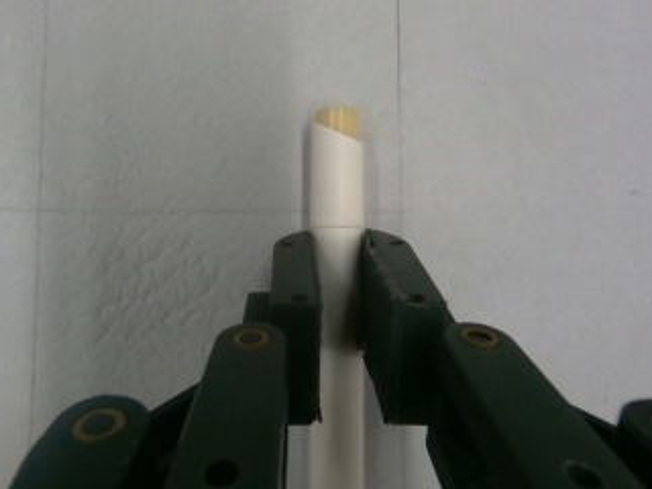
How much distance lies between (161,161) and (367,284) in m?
0.06

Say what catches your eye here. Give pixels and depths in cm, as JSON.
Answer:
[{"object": "slim white stick", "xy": [333, 214], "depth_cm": 9.2}]

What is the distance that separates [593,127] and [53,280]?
14.5 cm

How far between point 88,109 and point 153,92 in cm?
1.8

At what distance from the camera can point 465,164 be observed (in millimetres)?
116

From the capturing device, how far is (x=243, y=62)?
0.373 ft

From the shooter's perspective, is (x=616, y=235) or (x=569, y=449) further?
(x=616, y=235)

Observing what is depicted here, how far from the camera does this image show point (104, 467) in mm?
48

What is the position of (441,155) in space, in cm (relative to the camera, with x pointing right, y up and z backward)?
(2.9, 2.3, -11.6)

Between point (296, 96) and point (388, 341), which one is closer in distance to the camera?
point (388, 341)

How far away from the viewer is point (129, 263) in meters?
0.11

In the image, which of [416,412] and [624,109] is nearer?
[416,412]

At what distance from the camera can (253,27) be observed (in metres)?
0.11

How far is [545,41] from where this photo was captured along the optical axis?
4.66 inches

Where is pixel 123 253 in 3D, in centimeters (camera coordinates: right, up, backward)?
(-5.2, -0.2, -11.1)

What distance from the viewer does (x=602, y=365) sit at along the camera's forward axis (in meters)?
0.12

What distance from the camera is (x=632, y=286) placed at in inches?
4.65

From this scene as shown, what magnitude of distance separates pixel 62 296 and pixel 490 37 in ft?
0.43
